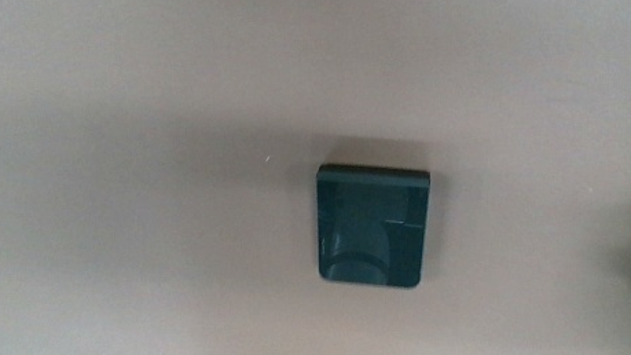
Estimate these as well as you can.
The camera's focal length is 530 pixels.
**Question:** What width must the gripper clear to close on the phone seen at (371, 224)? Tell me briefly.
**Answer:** About 0.069 m across.

